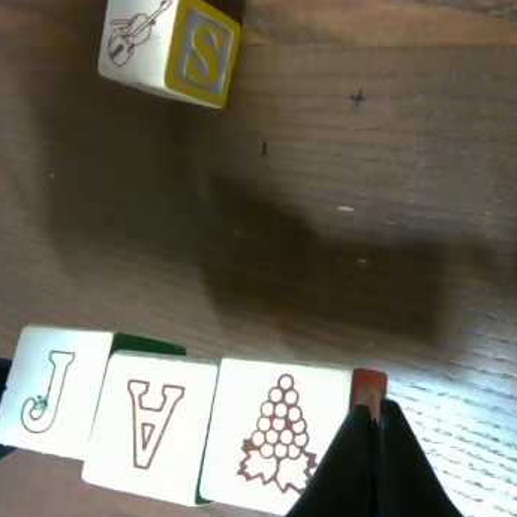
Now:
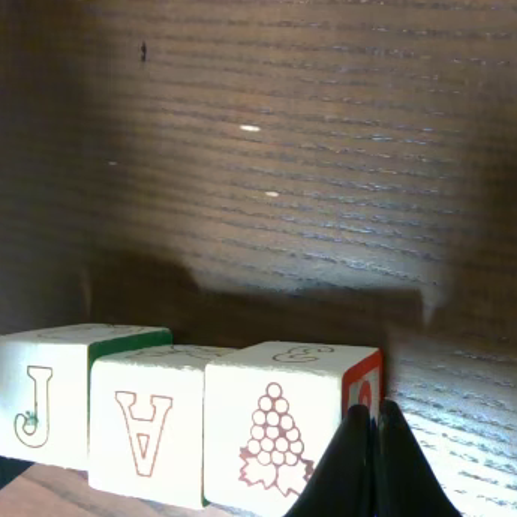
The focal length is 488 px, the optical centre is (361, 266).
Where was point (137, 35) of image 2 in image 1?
[260, 135]
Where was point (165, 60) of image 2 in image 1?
[281, 155]
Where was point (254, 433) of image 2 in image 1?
moved
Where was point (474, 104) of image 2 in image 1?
out of view
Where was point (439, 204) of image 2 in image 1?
[498, 273]
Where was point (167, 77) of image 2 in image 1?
[281, 167]
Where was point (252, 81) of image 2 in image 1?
[348, 172]
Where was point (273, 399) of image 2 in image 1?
moved
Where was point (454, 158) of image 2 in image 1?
[510, 236]
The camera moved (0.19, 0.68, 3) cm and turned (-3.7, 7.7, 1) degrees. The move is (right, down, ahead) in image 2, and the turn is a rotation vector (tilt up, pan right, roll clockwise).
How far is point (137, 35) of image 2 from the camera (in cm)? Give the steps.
Match in image 1: (260, 135)
Lens distortion: small
Without the rotation = (260, 135) rotated by (3.7, -7.7, -1) degrees = (184, 97)
Disparity in y = 97 − 35 = 62 px
Pixels from centre = 97 − 266 = -169 px
Depth = (focal length × move down − pixels from centre × move ahead) / disparity = (488 × 0.68 − (-169) × 3) / 62 = (331.84 − (-507)) / 62 = 838.84 / 62 = 13.5 cm
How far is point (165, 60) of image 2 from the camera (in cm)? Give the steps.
Match in image 1: (281, 155)
Lens distortion: small
Without the rotation = (281, 155) rotated by (3.7, -7.7, -1) degrees = (207, 119)
Disparity in y = 119 − 60 = 59 px
Pixels from centre = 119 − 266 = -147 px
Depth = (focal length × move down − pixels from centre × move ahead) / disparity = (488 × 0.68 − (-147) × 3) / 59 = (331.84 − (-441)) / 59 = 772.84 / 59 = 13.1 cm
